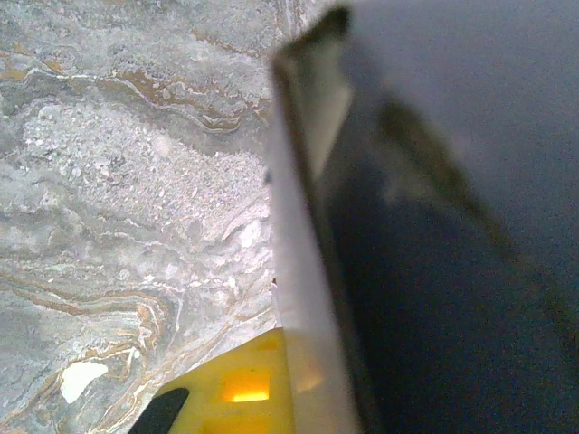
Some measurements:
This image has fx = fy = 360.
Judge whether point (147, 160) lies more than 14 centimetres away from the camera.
Yes

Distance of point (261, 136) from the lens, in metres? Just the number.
0.262

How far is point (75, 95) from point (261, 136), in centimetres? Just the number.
12.7

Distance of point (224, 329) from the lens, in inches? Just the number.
9.9

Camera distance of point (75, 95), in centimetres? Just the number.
16.2

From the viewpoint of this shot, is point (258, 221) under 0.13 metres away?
No

